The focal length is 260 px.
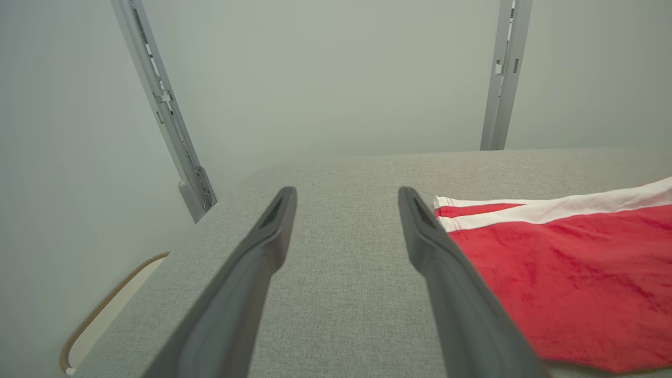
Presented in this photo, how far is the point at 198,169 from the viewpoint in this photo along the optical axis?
2.998 feet

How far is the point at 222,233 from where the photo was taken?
0.36m

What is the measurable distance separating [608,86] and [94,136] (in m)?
1.26

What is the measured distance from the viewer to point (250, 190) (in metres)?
0.47

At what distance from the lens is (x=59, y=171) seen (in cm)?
46.3

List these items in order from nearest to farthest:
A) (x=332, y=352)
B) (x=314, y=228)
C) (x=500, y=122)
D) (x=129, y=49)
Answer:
1. (x=332, y=352)
2. (x=314, y=228)
3. (x=129, y=49)
4. (x=500, y=122)

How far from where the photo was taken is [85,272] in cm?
50.2

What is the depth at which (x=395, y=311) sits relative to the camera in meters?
0.23

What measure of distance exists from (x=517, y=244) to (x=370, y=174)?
0.24 meters

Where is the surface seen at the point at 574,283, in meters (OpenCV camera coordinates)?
(0.197, 0.085, 0.202)

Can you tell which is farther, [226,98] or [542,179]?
[226,98]

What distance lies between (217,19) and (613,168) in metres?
0.92

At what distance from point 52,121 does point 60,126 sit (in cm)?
1.6

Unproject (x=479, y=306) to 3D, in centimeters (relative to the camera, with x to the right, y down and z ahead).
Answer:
(3.4, 3.0, 6.0)

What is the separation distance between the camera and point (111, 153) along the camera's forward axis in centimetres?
57.2

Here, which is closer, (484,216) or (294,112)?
(484,216)

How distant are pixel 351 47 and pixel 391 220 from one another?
0.55 meters

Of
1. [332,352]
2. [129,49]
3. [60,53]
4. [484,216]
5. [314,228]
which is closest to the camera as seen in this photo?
[332,352]

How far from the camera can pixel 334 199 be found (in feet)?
1.26

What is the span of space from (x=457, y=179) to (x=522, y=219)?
131mm

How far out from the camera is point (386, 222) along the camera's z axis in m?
0.32

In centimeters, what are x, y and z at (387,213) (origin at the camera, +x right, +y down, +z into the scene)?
(6.8, 4.4, 33.5)
